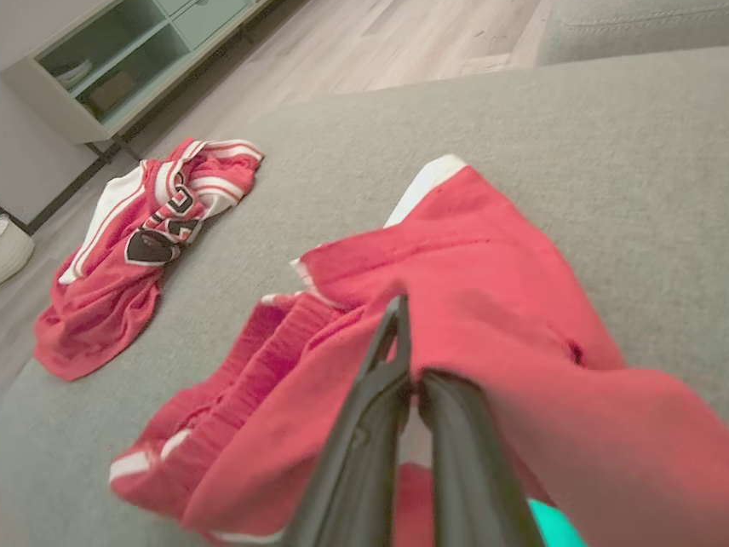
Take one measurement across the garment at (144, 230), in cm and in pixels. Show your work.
True size ≈ 24.7 cm
Edges: (42, 363), (213, 142)
Size in pixels = √((213 − 42)² + (363 − 142)²) = 279 px
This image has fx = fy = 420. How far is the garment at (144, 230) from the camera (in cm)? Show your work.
Distance = focal length × true size ÷ size in pixels = 420 × 24.7 ÷ 279 = 37.2 cm
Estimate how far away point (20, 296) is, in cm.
143.7
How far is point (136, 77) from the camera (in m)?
1.882
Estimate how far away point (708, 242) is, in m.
0.178
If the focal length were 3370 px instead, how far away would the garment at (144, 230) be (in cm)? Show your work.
Distance = focal length × true size ÷ size in pixels = 3370 × 24.7 ÷ 279 = 298.3 cm
